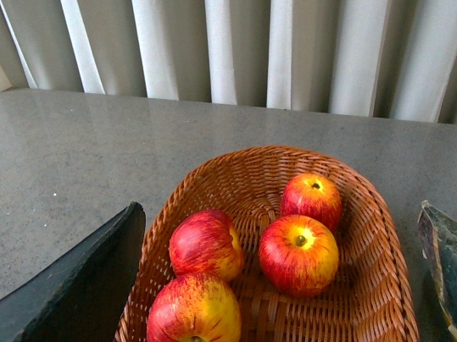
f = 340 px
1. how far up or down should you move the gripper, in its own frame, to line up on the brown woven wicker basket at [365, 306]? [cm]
Just 21.1 centimetres down.
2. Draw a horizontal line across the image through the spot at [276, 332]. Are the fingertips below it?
No.
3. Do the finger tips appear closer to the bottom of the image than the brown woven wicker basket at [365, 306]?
No.
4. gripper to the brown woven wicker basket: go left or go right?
Hmm, right.
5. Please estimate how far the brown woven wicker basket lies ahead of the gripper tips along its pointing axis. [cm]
It's 11.2 centimetres.
